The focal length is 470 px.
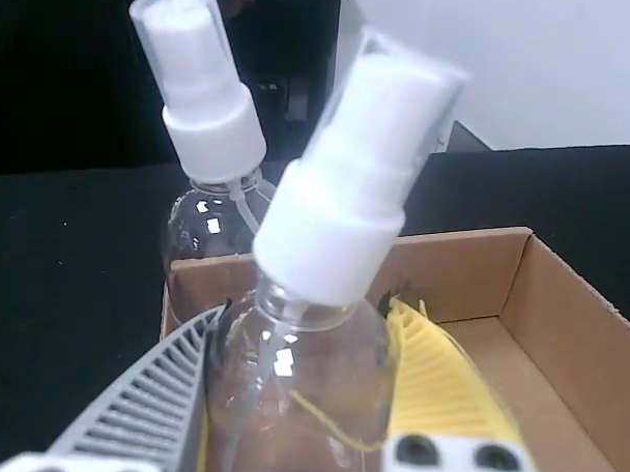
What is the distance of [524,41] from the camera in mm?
1059

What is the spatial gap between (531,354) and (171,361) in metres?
0.184

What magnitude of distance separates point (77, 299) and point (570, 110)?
985 millimetres

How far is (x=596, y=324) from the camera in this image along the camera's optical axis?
18.5 centimetres

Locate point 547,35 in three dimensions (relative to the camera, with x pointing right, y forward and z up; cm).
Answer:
(48.0, 98.8, 41.4)

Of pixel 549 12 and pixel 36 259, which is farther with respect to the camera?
pixel 549 12

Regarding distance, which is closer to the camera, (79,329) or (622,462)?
(622,462)

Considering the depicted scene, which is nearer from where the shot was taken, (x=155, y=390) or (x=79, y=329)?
(x=155, y=390)

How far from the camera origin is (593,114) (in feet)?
2.927

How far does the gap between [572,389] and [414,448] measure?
6.21 inches

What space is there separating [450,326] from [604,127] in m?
0.809

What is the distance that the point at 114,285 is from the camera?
0.824 ft

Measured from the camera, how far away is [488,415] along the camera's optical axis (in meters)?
0.089

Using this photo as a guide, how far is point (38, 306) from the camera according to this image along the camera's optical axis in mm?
235

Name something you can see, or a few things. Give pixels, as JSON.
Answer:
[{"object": "clear bottle", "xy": [297, 370]}]

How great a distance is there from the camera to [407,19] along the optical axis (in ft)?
4.906

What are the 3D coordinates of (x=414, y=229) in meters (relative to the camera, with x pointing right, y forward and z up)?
(0.067, 0.317, 0.005)

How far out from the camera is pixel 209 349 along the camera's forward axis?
106 millimetres
